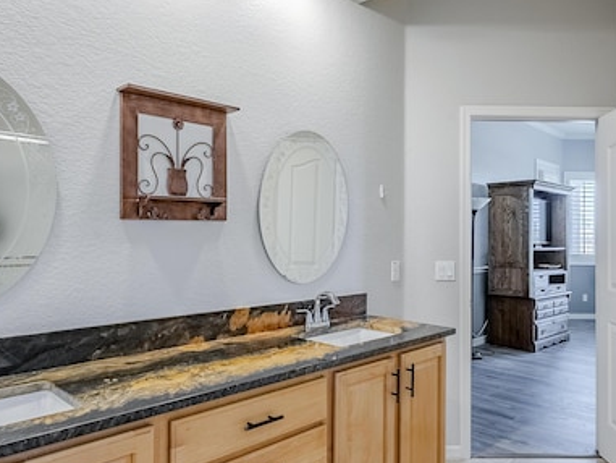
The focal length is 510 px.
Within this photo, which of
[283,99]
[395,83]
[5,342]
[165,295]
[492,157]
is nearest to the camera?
[5,342]

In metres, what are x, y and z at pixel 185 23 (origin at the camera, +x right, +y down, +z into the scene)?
(-0.48, -0.83, 2.09)

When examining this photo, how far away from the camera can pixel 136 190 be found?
1.94 meters

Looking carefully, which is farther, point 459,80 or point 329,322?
point 459,80

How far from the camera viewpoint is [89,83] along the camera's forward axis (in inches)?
72.6

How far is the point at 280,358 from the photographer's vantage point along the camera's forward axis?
1.83 metres

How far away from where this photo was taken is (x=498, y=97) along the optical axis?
120 inches

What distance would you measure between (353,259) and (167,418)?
1532 millimetres

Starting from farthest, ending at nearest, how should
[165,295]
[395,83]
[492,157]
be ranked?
[492,157] → [395,83] → [165,295]

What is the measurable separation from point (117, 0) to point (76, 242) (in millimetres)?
870

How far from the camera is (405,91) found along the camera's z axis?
3.07 metres

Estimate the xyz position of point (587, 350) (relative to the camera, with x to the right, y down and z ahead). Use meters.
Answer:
(3.31, 1.41, 5.66)

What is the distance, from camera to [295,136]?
2483 millimetres

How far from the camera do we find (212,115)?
7.07 feet

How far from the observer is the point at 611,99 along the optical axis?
2982 millimetres

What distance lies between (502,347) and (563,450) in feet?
9.57

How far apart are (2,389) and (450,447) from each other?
2.47 meters

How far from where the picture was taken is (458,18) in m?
3.08

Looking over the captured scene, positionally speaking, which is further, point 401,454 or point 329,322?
point 329,322

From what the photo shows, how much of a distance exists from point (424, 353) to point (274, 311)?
71 cm

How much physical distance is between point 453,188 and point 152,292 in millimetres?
1892

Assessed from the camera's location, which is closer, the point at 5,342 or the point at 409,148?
the point at 5,342

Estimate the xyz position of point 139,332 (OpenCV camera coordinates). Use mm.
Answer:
(-604, 370, 1942)
